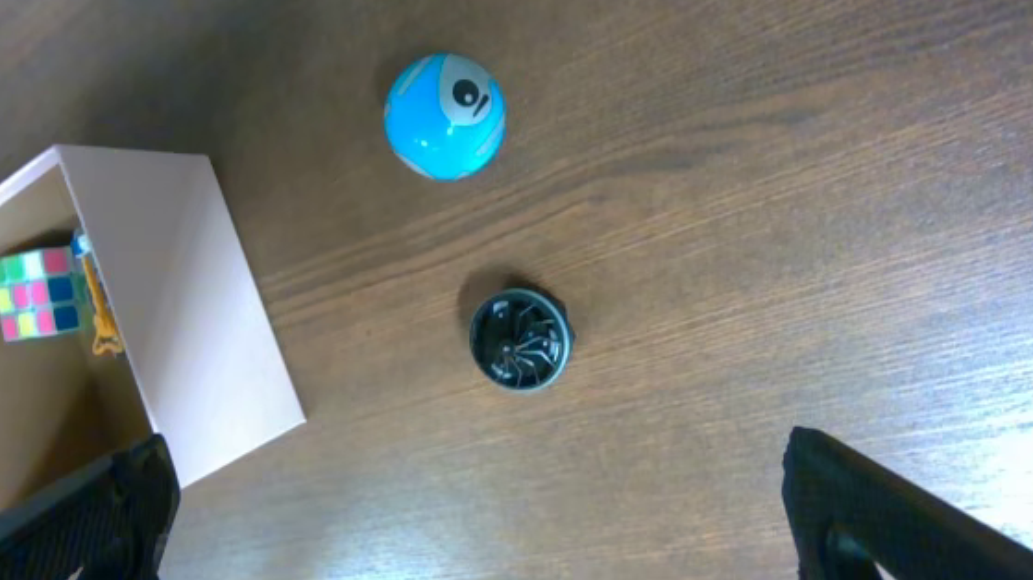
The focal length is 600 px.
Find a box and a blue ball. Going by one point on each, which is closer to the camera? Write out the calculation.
Box: at (39, 405), depth ≈ 42.0 cm
Blue ball: at (446, 104), depth ≈ 27.2 cm
Comparison: 27.2 < 42.0
Answer: blue ball
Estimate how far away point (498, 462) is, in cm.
33.7
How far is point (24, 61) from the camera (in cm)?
47.1
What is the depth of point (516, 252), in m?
0.323
